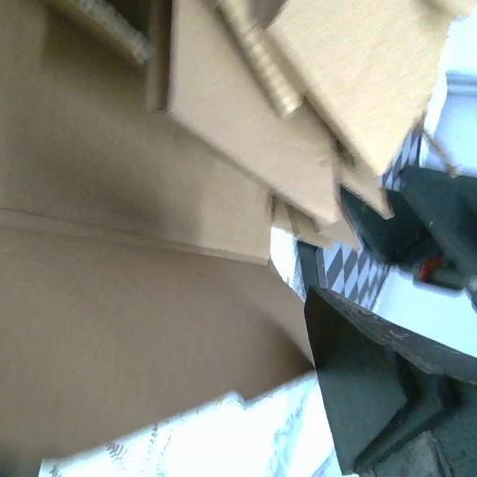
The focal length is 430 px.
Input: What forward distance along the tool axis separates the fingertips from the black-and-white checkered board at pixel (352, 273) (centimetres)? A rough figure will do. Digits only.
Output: 21
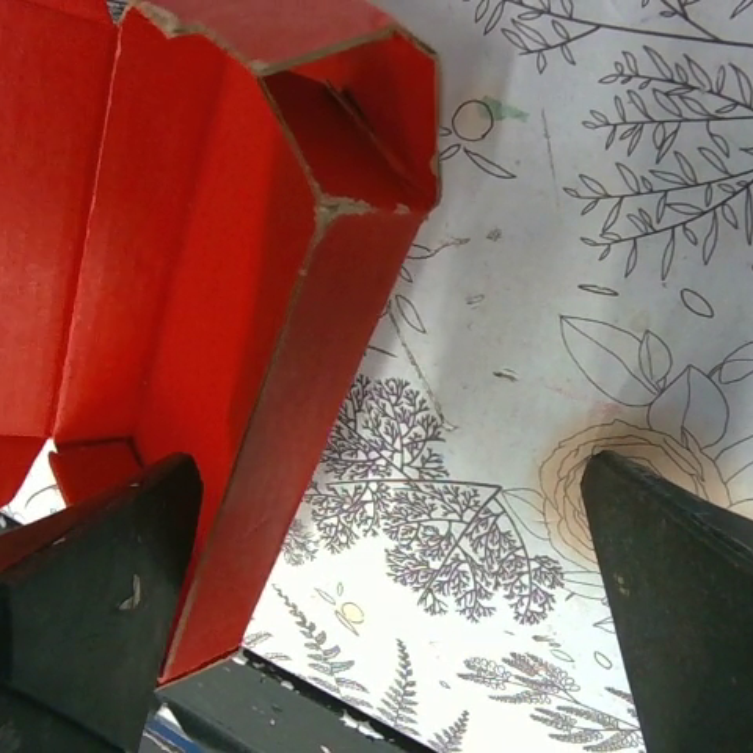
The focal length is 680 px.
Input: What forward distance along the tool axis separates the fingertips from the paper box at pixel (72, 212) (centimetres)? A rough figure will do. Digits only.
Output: 4
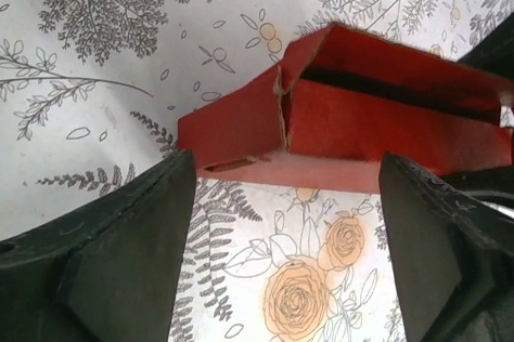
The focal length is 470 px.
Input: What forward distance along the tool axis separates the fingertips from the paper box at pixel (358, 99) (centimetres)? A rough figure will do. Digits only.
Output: 2
